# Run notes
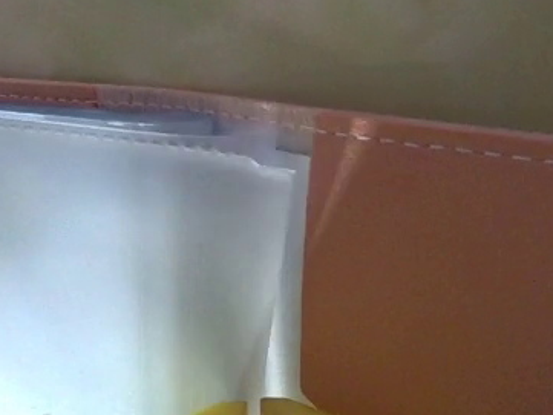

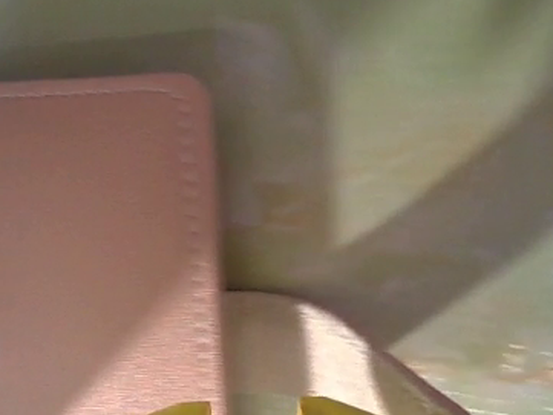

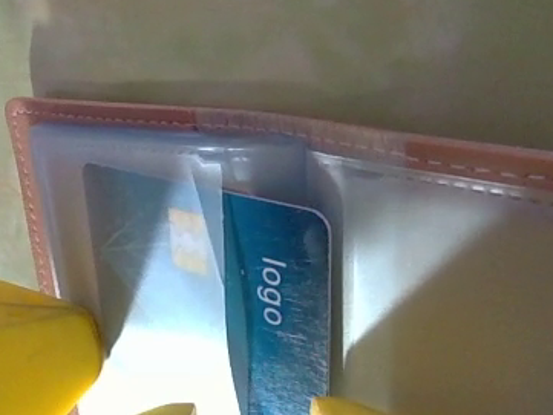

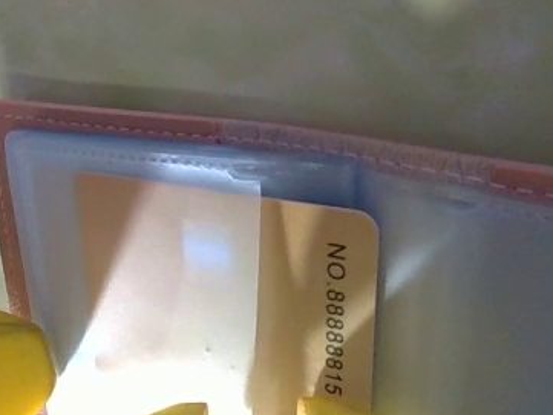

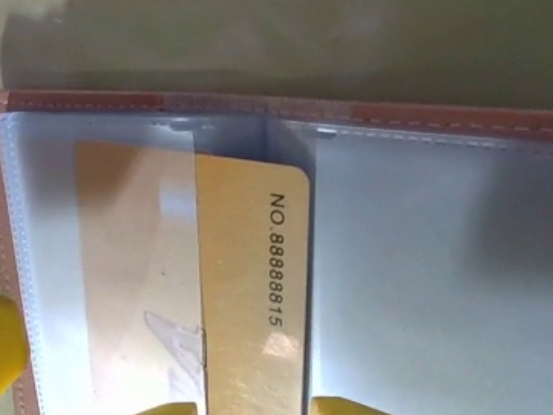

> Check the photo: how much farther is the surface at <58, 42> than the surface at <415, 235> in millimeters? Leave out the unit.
41
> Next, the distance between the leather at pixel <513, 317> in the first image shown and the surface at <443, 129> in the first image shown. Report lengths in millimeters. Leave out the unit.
26
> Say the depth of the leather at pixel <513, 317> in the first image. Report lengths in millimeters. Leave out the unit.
79
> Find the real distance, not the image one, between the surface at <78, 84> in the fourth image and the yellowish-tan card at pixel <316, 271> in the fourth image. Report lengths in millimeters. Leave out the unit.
59
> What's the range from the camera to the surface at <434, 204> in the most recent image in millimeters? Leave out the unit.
90
